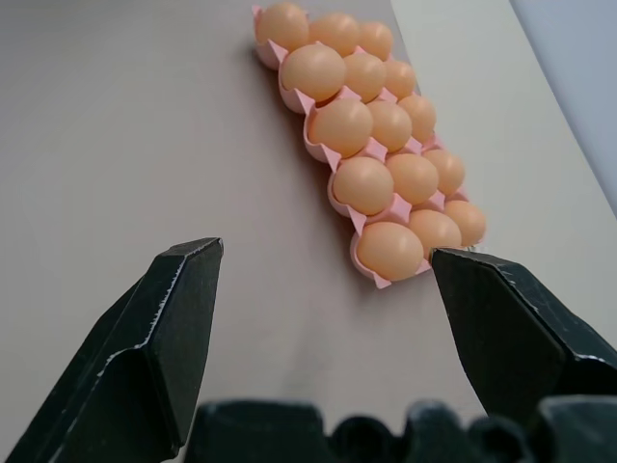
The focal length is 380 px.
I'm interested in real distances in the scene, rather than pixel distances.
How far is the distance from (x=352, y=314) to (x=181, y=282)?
0.19 m

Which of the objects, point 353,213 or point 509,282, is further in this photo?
point 353,213

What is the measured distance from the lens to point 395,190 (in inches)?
10.91

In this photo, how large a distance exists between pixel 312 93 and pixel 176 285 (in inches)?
9.19

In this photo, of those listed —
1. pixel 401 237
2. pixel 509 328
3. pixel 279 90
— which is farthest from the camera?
pixel 279 90

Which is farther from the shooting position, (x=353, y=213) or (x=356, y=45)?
(x=356, y=45)

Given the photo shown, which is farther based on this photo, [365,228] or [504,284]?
[365,228]

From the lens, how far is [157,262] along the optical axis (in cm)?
7.5

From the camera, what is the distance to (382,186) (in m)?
0.26

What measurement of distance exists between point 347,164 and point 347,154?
0.58 inches

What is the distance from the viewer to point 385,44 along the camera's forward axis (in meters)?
0.34

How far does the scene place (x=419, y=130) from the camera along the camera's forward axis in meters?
0.32

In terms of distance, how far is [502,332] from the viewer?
0.232ft

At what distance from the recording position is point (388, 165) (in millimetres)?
283

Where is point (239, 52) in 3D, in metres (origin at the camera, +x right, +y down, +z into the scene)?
(-0.051, -0.143, 0.302)

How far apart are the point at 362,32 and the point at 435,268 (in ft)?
0.95

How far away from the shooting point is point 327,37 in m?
0.30

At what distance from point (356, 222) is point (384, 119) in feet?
0.28

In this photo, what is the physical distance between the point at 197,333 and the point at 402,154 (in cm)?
24.5

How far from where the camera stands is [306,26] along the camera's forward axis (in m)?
0.29

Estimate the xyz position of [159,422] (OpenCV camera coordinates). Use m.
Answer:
(-0.025, 0.033, 0.065)

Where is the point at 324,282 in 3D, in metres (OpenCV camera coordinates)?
(0.013, 0.033, 0.245)

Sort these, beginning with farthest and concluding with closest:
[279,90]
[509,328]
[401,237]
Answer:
[279,90]
[401,237]
[509,328]
